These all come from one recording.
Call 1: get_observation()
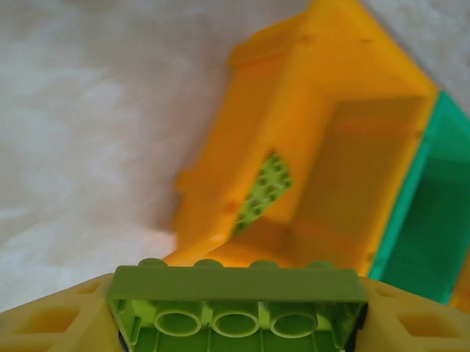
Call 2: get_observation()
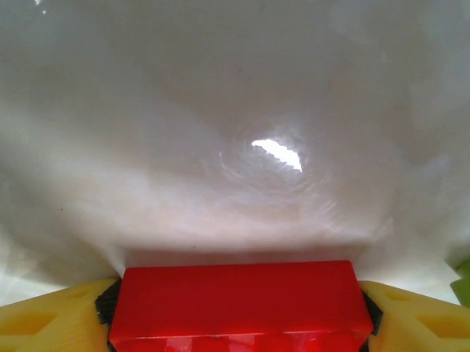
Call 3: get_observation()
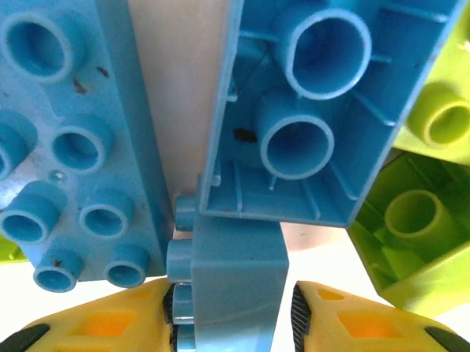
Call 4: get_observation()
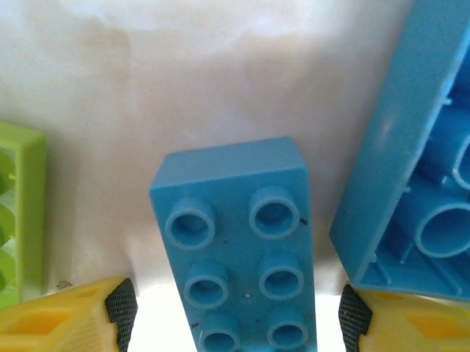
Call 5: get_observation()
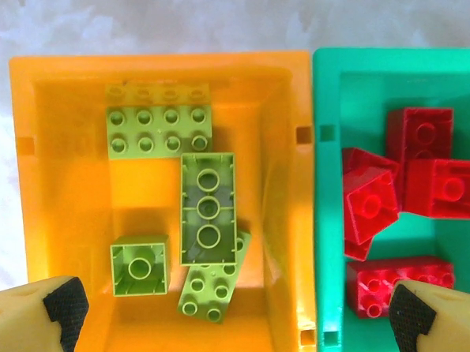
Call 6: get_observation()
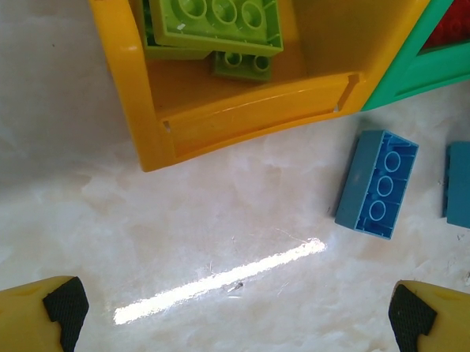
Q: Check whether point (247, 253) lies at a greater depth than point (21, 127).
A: yes
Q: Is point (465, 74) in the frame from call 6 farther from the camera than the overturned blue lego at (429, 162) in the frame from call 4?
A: yes
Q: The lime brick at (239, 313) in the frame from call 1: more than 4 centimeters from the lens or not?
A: yes
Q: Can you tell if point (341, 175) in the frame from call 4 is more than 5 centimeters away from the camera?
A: yes
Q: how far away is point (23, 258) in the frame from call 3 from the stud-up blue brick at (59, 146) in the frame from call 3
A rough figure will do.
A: approx. 4 centimeters
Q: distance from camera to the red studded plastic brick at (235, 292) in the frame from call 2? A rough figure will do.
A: approx. 8 centimeters
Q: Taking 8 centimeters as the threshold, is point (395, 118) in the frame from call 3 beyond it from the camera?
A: no
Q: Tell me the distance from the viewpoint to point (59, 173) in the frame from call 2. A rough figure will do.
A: approx. 6 centimeters
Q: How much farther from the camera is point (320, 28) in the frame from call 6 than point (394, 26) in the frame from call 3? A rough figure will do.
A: 11 centimeters
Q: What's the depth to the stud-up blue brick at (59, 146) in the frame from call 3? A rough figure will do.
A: approx. 5 centimeters
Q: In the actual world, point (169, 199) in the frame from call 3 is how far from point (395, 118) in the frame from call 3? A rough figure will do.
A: approx. 6 centimeters
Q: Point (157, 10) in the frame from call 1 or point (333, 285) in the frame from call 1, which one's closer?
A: point (333, 285) in the frame from call 1
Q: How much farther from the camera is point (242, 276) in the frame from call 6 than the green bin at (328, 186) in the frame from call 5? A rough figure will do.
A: 6 centimeters
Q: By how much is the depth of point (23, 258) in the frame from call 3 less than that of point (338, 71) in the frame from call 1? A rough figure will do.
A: 14 centimeters
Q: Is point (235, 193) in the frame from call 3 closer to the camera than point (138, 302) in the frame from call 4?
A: yes
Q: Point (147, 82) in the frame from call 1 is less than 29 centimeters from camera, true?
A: yes
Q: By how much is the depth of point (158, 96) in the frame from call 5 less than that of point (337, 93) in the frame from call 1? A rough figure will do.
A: 10 centimeters
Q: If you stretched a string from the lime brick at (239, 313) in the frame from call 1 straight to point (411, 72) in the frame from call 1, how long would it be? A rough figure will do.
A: approx. 19 centimeters
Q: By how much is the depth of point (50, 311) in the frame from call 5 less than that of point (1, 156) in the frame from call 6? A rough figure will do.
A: 6 centimeters
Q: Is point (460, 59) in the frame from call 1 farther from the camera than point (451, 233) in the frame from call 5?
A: yes
